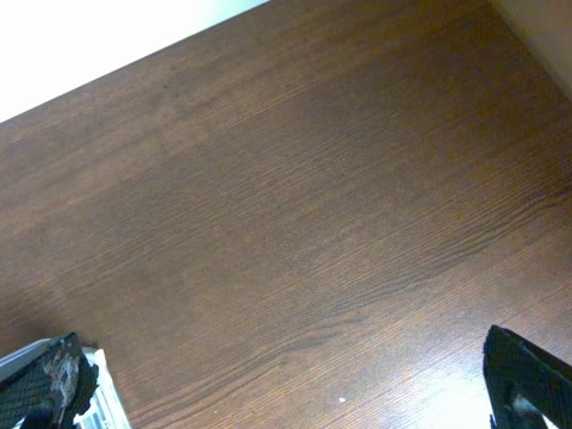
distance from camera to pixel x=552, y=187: 47 cm
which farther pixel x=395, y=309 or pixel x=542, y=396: pixel x=395, y=309
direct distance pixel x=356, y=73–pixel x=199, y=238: 29 cm
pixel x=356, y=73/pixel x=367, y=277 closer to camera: pixel x=367, y=277
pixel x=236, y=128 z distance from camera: 48 cm
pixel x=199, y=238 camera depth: 44 cm
